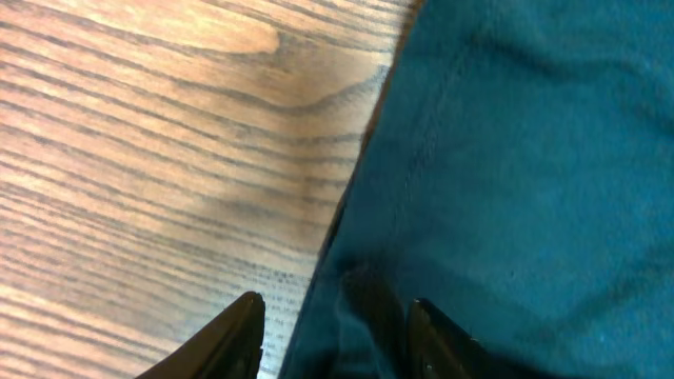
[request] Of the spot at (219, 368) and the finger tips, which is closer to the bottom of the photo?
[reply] the spot at (219, 368)
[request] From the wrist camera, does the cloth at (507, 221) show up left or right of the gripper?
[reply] right
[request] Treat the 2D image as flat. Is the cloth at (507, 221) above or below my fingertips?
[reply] above
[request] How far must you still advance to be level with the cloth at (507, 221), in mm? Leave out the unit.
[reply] 33
